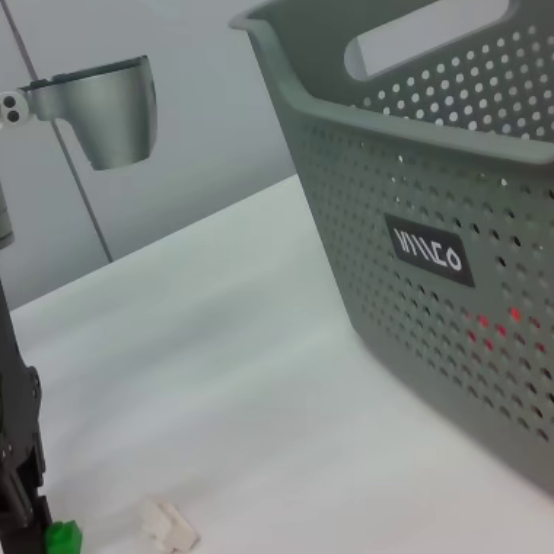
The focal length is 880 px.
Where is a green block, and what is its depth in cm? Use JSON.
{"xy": [64, 535], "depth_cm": 42.4}
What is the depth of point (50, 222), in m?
0.82
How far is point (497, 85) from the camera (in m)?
0.54
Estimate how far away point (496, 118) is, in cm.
54.1
